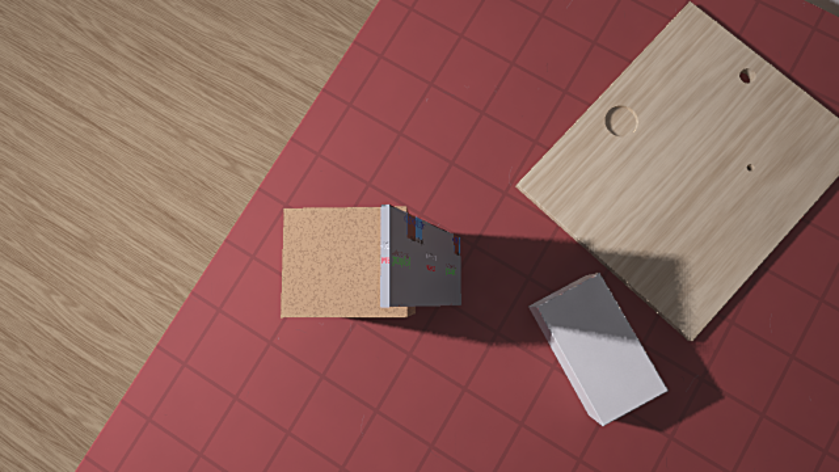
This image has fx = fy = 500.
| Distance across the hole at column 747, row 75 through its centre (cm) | 1.3 |
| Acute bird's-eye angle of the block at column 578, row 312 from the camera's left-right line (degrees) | 62 |
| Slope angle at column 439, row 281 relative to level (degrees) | 73 |
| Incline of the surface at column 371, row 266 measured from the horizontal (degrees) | 0 |
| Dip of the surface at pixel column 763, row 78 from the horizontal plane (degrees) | 0 |
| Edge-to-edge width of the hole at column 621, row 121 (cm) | 2.7 |
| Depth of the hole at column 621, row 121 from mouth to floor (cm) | 0.4 |
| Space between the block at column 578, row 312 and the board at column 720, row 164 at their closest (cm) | 1.6 |
